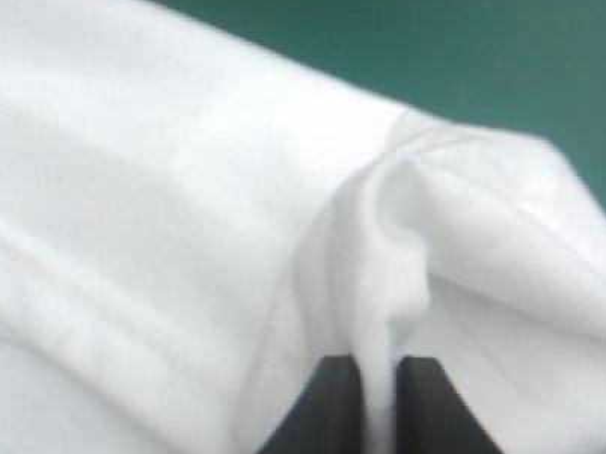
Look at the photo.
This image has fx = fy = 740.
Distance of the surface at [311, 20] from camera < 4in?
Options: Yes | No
No
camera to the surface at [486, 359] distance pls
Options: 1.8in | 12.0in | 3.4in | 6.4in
6.4in
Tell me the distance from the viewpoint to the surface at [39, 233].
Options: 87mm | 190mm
190mm
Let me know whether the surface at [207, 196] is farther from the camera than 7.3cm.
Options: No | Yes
Yes
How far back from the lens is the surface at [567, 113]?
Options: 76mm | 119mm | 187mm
187mm
